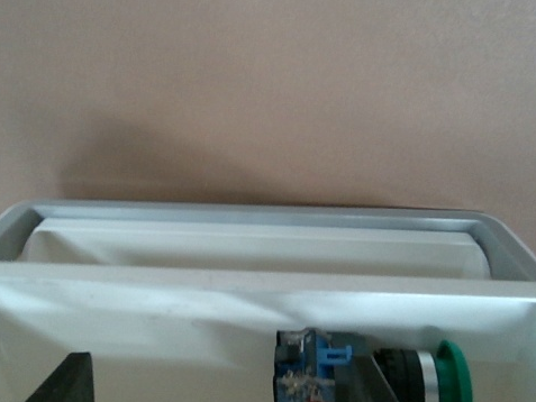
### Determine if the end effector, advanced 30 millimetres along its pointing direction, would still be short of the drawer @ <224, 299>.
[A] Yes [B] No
B

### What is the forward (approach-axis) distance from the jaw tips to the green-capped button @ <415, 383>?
0.3 inches

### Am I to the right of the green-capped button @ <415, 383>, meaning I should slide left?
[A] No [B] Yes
A

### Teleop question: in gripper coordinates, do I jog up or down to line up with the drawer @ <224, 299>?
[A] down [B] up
B

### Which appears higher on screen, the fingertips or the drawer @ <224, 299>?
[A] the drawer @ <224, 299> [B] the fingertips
A

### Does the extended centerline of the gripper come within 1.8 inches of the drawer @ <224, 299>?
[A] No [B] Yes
B

